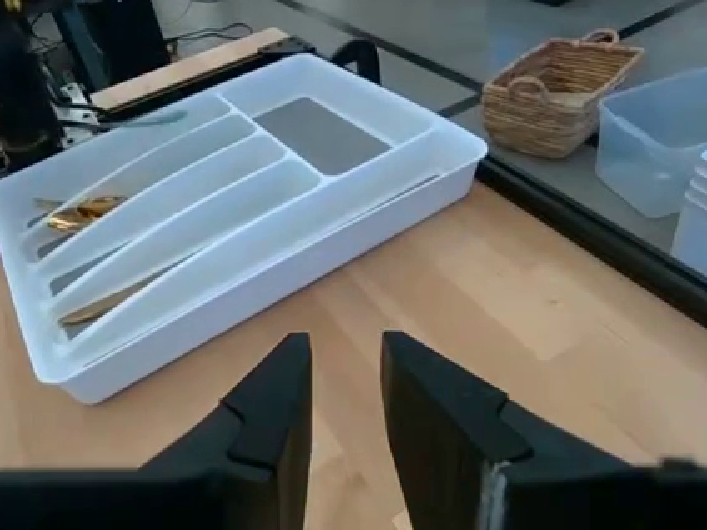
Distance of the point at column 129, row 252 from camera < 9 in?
No.
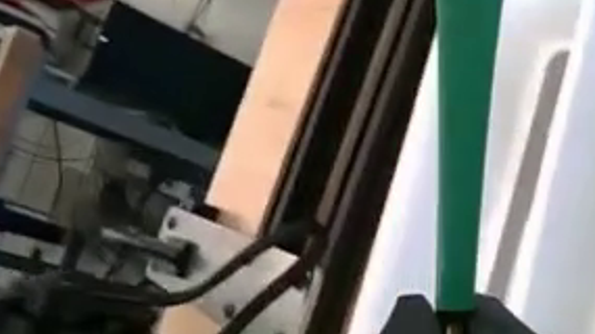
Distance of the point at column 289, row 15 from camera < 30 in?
Yes.
